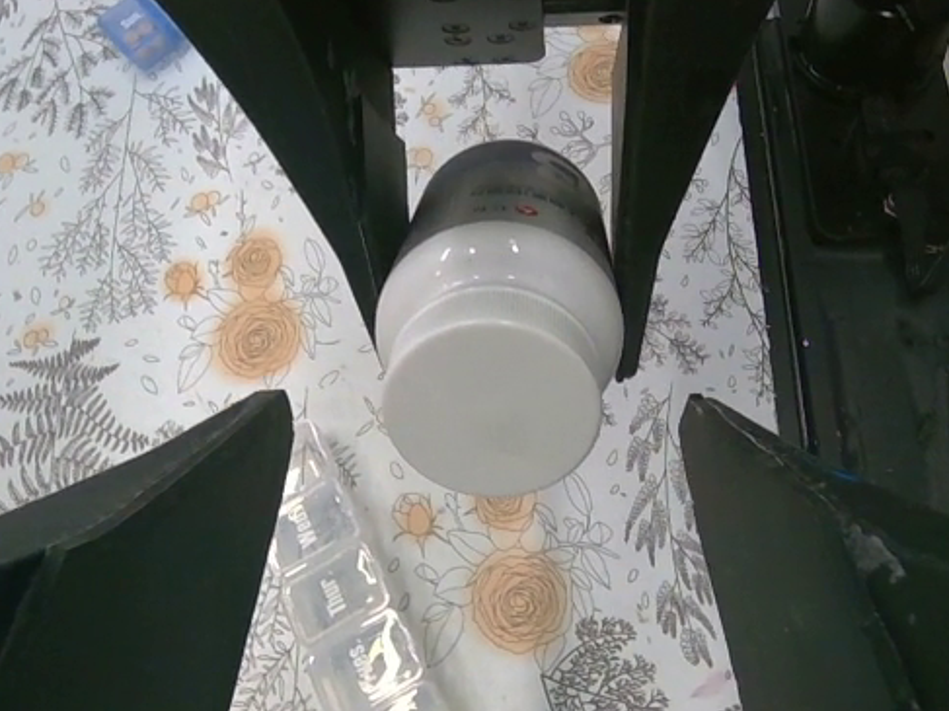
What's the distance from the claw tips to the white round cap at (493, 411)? 0.6 inches
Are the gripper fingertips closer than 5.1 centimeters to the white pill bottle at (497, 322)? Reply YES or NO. YES
